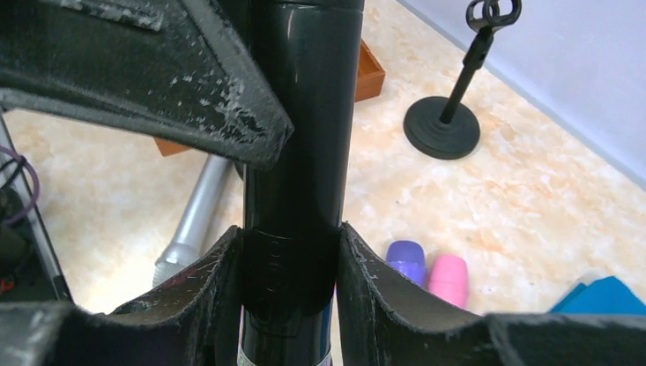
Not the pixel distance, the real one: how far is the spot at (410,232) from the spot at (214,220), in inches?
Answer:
~9.9 in
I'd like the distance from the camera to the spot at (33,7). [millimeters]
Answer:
Estimated at 73 mm.
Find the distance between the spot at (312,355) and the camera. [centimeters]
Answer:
The depth is 13.0 cm.
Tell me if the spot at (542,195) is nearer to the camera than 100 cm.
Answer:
yes
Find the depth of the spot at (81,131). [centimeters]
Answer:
Roughly 54.3 cm.
